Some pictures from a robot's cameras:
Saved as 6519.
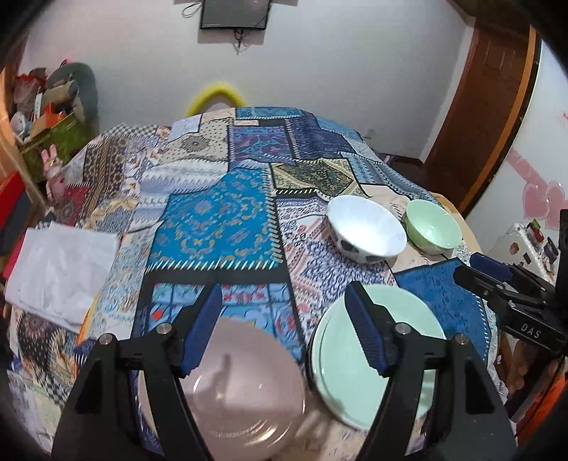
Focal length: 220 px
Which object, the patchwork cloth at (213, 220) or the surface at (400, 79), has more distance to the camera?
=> surface at (400, 79)
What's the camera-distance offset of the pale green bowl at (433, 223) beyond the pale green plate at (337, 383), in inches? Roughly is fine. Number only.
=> 9
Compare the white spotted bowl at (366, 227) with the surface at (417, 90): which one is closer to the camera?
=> white spotted bowl at (366, 227)
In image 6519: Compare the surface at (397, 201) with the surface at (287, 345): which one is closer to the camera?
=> surface at (287, 345)
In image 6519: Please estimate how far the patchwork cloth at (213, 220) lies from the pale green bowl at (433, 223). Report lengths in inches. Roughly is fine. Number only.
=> 18
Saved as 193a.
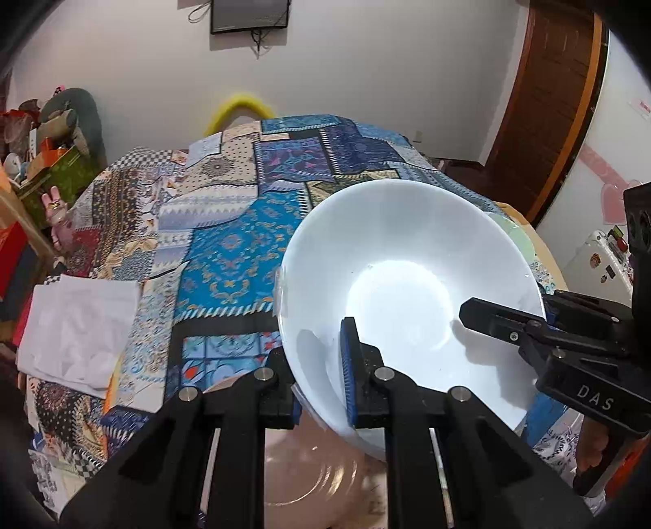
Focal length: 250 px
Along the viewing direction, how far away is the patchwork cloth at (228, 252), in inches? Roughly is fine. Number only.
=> 14
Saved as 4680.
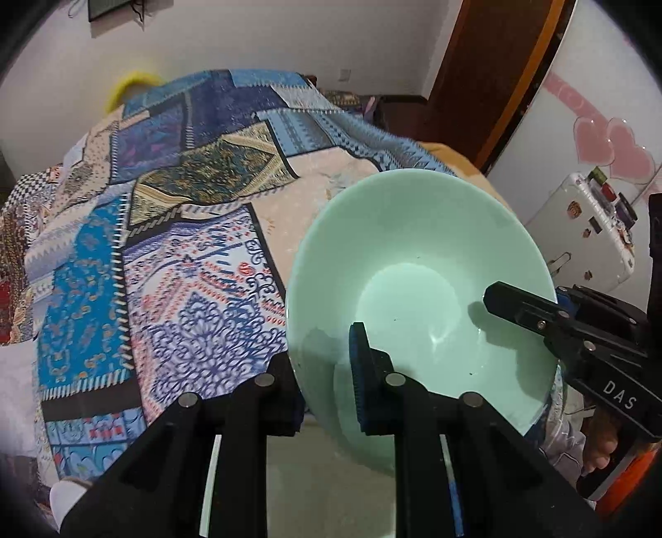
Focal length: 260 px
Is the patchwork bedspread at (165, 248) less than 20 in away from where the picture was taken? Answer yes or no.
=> Yes
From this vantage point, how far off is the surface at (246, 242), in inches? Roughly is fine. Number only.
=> 9
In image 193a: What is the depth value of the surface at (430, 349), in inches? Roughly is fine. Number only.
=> 5
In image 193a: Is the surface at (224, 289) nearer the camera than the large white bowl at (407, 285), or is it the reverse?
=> large white bowl at (407, 285)
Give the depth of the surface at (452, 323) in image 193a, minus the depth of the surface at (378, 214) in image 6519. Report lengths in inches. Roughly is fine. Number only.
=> -9
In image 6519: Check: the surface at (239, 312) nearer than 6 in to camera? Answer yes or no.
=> No
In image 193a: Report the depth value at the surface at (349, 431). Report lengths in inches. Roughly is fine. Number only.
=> 3
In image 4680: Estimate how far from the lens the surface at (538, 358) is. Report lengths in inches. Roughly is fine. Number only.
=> 4
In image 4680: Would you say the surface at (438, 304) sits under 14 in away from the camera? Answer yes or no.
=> Yes
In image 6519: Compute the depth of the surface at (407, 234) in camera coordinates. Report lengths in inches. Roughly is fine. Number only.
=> 16
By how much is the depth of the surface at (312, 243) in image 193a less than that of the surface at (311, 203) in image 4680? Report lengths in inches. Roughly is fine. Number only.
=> 6
